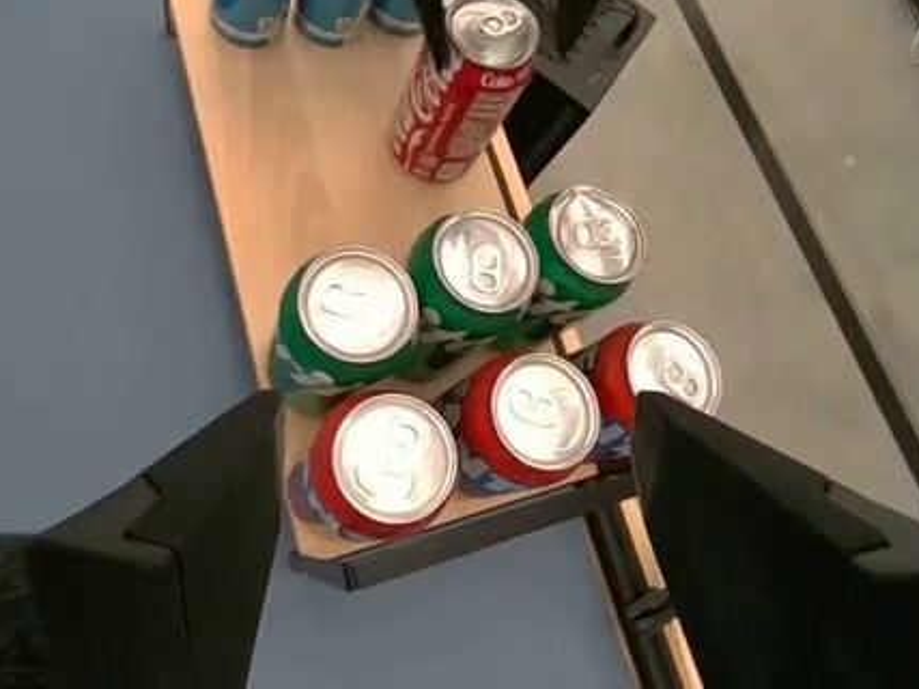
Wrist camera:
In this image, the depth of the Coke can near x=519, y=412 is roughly 12.5in.
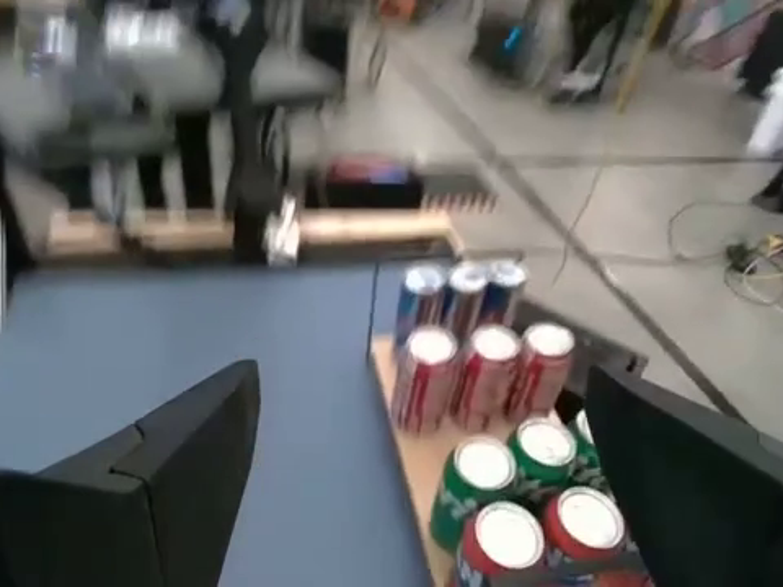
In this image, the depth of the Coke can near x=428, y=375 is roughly 22.6in.
